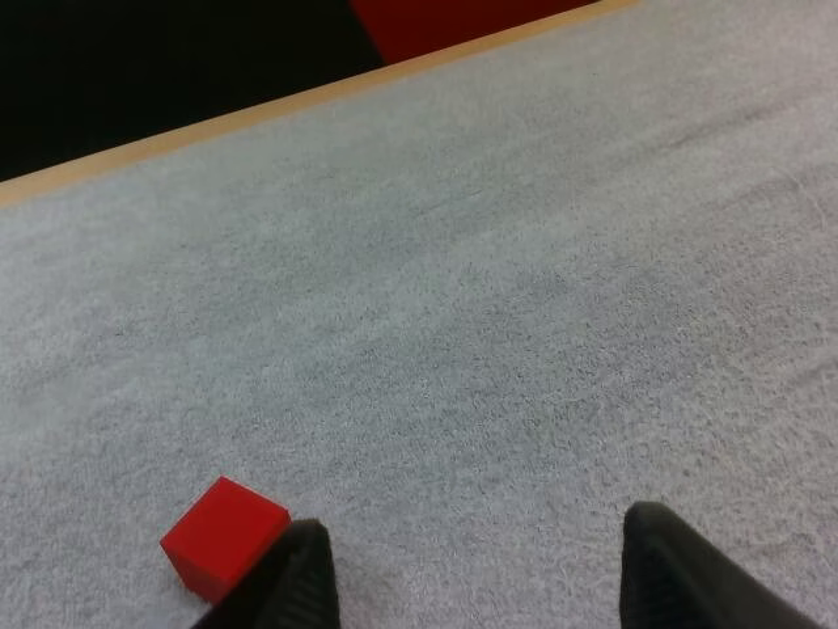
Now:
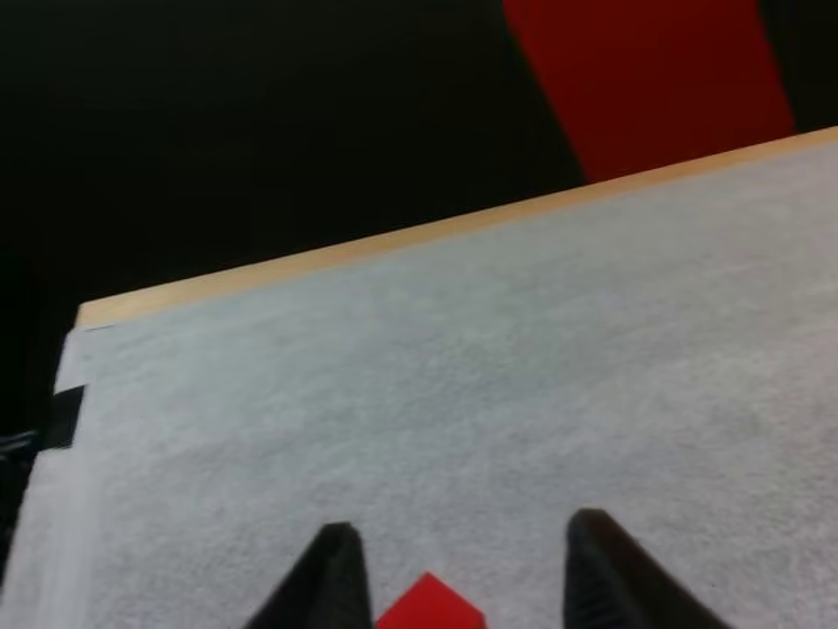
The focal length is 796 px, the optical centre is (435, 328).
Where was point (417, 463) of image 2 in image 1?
[212, 370]
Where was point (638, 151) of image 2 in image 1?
[441, 40]
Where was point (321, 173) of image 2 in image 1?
[92, 81]
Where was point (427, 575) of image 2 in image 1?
[221, 481]
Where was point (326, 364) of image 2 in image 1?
[102, 279]
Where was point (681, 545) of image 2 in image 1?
[494, 411]
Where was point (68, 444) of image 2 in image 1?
out of view
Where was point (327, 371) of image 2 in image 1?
[104, 286]
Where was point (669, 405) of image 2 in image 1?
[477, 277]
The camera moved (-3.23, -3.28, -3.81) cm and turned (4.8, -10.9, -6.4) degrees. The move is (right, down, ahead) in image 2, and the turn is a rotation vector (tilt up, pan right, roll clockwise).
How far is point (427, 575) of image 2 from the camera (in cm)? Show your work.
In image 1: (221, 481)
Lens distortion: small
Corrected for the turn = (221, 481) rotated by (-4.8, 10.9, 6.4) degrees = (356, 529)
Disparity in x = 356 − 427 = -71 px
Pixels from centre = 356 − 435 = -79 px
Depth = (focal length × move right − pixels from centre × move ahead) / disparity = (796 × (-3.23) − (-79) × (-3.81)) / (-71) = (-2571.08 − 300.99) / (-71) = -2872.07 / (-71) = 40.5 cm
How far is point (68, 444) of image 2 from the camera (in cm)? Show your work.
In image 1: out of view, so can't triangulate
Estimated depth ≈ 58.9 cm
